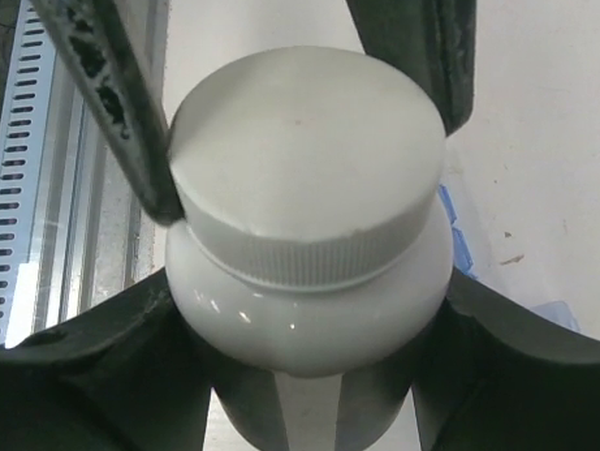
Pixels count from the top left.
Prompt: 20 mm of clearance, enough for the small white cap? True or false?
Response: false

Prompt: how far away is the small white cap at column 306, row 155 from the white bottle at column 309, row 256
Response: about 15 mm

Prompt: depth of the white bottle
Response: about 70 mm

